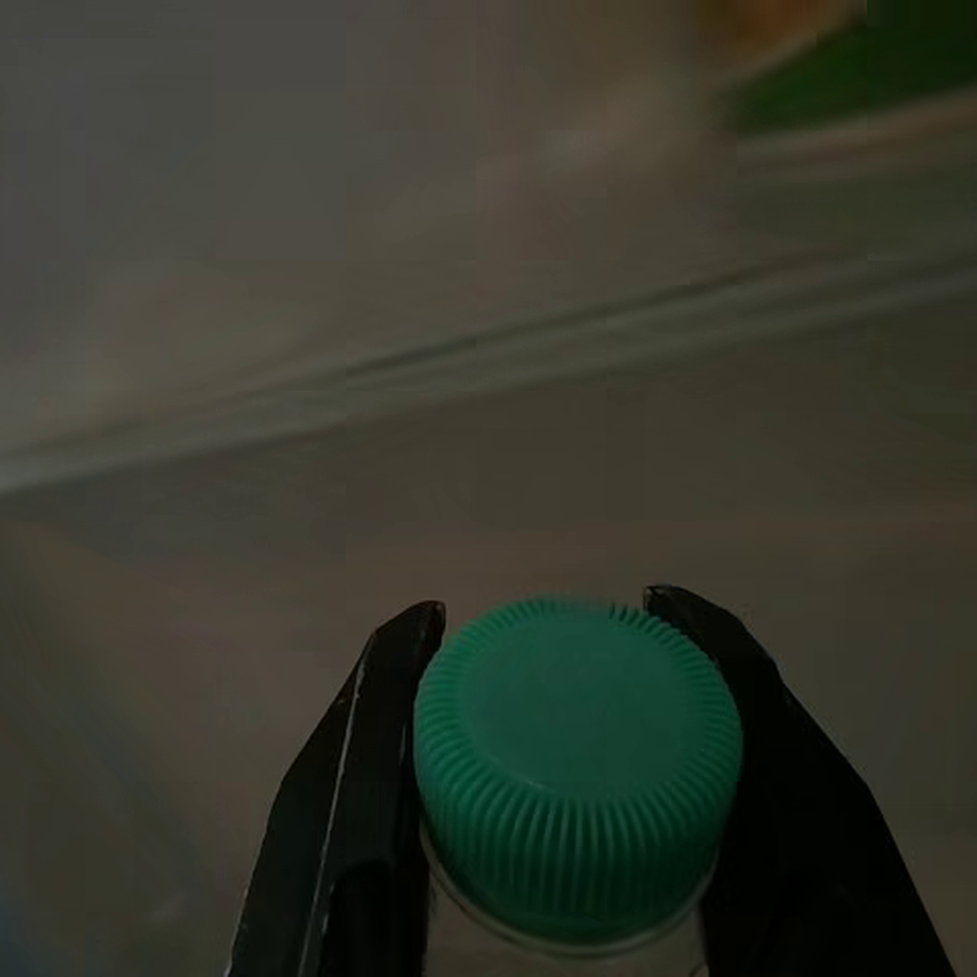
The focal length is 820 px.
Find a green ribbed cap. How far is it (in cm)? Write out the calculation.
Location: (579, 737)
Opposite edges: (416, 771), (737, 771)
Apparent size = 737 - 416 = 321 px
Actual size ≈ 2.7 cm
Depth = focal length × actual size / apparent size = 820 × 2.7 / 321 = 6.9 cm
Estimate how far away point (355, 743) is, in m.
0.074
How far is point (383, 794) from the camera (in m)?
0.069
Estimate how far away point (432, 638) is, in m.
0.089
